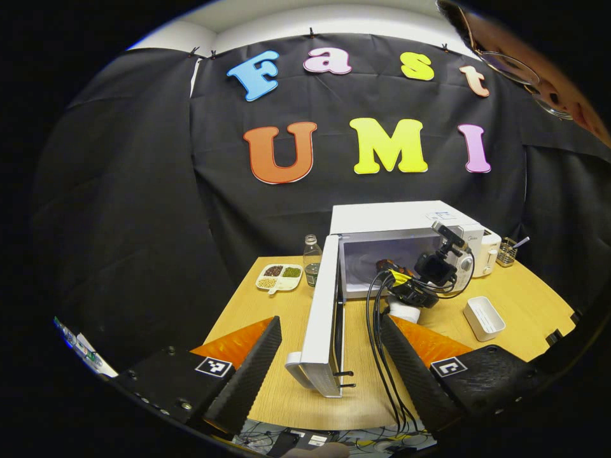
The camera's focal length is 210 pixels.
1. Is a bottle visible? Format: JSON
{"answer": true}
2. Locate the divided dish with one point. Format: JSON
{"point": [278, 278]}
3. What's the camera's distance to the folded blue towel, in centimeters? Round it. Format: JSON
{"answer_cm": null}
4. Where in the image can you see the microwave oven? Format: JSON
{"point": [403, 254]}
